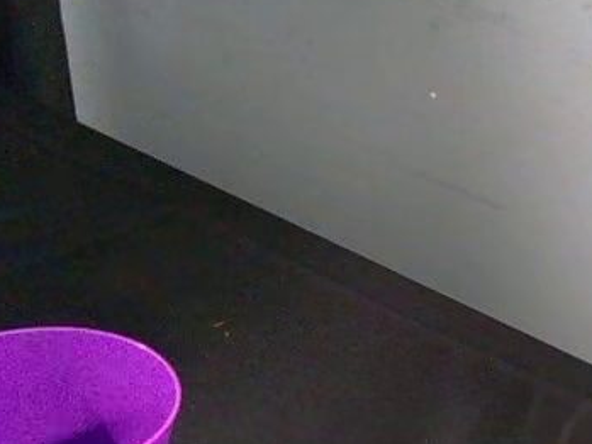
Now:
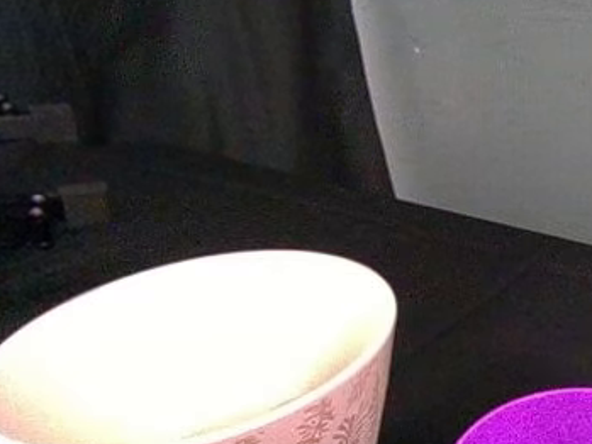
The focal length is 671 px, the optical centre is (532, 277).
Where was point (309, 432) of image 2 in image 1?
out of view
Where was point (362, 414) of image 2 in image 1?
out of view
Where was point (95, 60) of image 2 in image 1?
out of view
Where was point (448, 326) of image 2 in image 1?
[53, 256]
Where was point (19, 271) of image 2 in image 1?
out of view
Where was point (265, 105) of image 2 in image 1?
out of view
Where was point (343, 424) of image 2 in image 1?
out of view
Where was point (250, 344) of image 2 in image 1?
out of view
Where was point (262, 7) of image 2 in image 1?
out of view
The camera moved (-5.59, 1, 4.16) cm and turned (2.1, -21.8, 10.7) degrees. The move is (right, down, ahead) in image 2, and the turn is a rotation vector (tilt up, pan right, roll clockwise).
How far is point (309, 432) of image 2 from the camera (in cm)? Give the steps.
In image 1: out of view, so can't triangulate
Depth by eye ≈ 19.9 cm
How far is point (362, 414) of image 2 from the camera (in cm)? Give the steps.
In image 1: out of view, so can't triangulate
Depth by eye ≈ 22.2 cm
